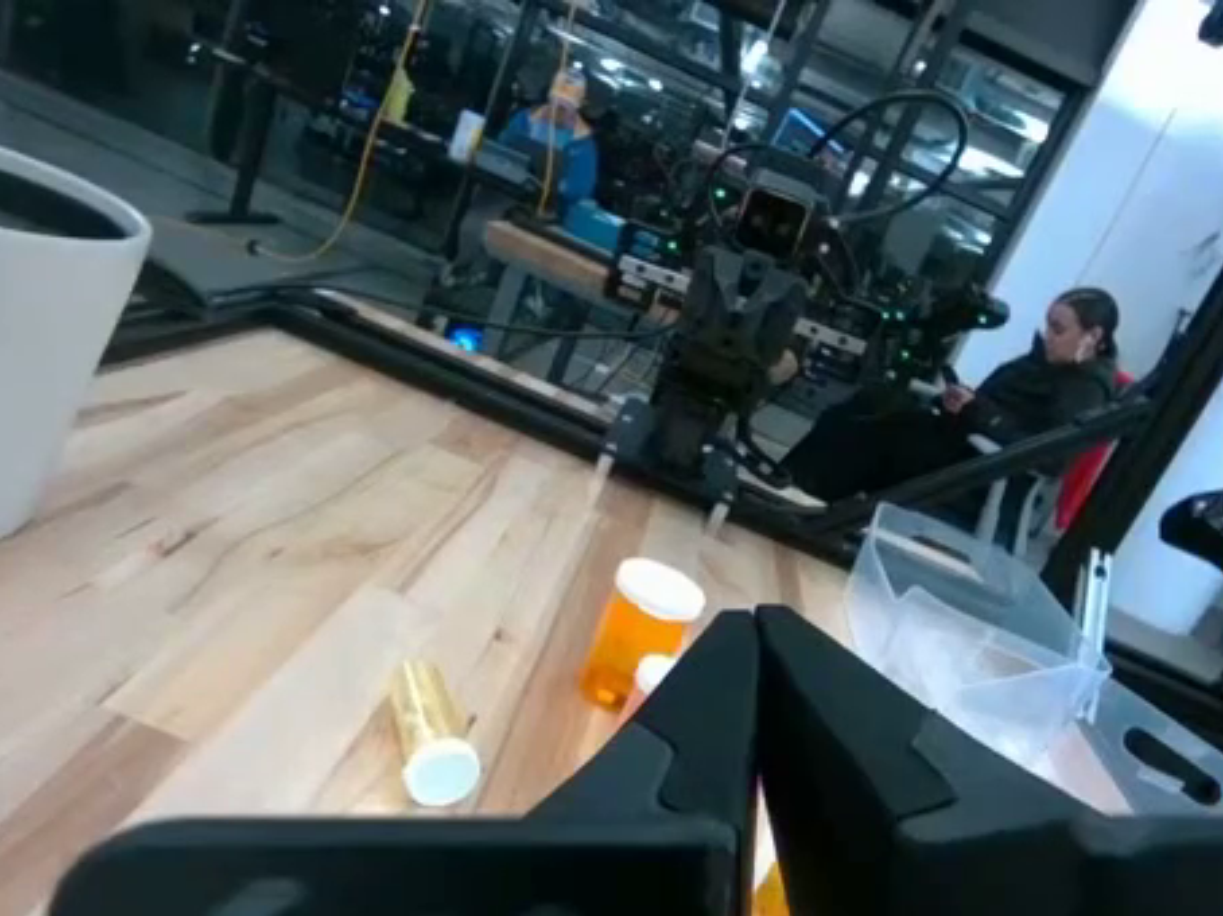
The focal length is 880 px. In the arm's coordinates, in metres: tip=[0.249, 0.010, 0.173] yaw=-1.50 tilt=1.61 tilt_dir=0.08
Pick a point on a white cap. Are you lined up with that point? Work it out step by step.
White cap: at (440, 771)
Going straight down, the gripper lands: below the image
Gap right in the image ~ -0.029 m
Gap up in the image ~ 0.180 m
Image right, in the arm's axes = (cos(yaw), sin(yaw)) = (cos(-1.50), sin(-1.50)) = (0.071, -0.997)
Image up, in the arm's axes = (-sin(yaw), cos(yaw)) = (0.997, 0.071)
Move = gap right * image right + gap up * image up = -0.029 * (0.071, -0.997) + 0.180 * (0.997, 0.071) = (0.177, 0.042) m
Goal = tip + move = (0.249, 0.010) + (0.177, 0.042) = (0.426, 0.052) m
Distance to move = sqrt(0.177**2 + 0.042**2) = 0.182 m
Lined up (within 0.02 m)? 0.182 >= 0.02, so no
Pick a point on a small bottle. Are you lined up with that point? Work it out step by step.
Small bottle: at (655, 604)
Going straight down, the gripper lands: below the image
Gap right in the image ~ 0.035 m
Gap up in the image ~ 0.282 m
Image right, in the arm's axes = (cos(yaw), sin(yaw)) = (cos(-1.50), sin(-1.50)) = (0.071, -0.997)
Image up, in the arm's axes = (-sin(yaw), cos(yaw)) = (0.997, 0.071)
Move = gap right * image right + gap up * image up = 0.035 * (0.071, -0.997) + 0.282 * (0.997, 0.071) = (0.284, -0.015) m
Goal = tip + move = (0.249, 0.010) + (0.284, -0.015) = (0.533, -0.005) m
Distance to move = sqrt(0.284**2 + (-0.015)**2) = 0.284 m
Lined up (within 0.02 m)? 0.284 >= 0.02, so no
